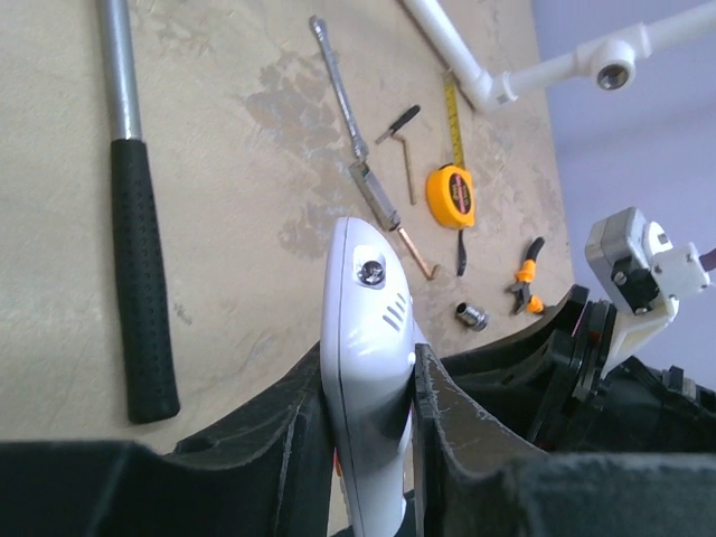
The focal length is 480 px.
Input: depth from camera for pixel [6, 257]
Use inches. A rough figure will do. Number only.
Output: 8
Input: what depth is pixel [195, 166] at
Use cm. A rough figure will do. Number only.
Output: 27
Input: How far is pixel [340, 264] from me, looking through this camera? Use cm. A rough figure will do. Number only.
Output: 11
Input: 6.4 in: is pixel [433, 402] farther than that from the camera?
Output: nope
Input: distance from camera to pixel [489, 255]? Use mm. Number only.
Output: 522
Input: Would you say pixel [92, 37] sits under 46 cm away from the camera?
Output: yep
